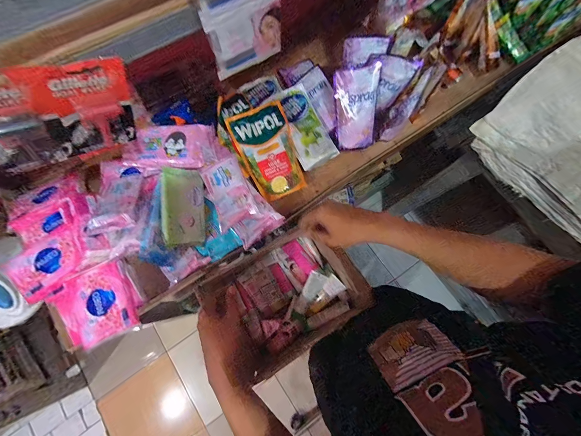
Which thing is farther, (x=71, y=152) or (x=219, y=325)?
(x=219, y=325)

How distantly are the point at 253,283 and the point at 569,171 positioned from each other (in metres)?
0.890

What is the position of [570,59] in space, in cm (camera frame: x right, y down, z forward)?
(65.3, -37.0, 59.7)

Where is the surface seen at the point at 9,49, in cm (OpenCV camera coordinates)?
(-27.1, -16.3, 24.6)

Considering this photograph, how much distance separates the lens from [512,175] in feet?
2.248

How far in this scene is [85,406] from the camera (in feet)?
3.985

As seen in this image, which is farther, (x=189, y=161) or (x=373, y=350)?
(x=189, y=161)

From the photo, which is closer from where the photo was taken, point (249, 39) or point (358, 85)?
point (249, 39)

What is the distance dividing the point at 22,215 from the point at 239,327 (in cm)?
62.0

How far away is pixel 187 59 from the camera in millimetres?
646

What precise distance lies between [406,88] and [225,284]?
0.750m

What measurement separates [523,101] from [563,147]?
5.54 inches

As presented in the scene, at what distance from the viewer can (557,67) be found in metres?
0.597

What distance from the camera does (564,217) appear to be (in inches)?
24.86

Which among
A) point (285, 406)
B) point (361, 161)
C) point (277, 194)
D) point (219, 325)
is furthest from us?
point (285, 406)

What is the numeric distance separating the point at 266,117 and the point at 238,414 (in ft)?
1.968

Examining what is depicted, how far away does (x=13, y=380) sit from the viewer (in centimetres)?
98.0

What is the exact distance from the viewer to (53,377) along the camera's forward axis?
111.0 centimetres

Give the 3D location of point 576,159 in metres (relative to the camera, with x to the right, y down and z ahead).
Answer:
(0.658, -0.134, 0.588)

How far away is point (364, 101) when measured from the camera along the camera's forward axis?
622mm

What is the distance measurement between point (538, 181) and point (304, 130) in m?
0.609

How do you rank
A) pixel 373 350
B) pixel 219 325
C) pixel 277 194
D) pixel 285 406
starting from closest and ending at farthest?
pixel 373 350 → pixel 277 194 → pixel 219 325 → pixel 285 406

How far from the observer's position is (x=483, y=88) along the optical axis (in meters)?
0.776
